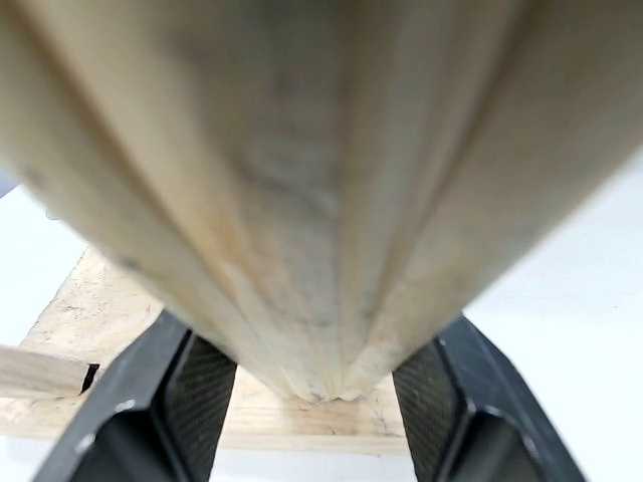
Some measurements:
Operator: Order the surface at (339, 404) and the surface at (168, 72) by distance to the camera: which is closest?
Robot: the surface at (168, 72)
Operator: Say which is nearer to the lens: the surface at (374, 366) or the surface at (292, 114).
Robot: the surface at (292, 114)
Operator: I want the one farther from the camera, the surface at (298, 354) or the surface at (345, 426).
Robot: the surface at (345, 426)
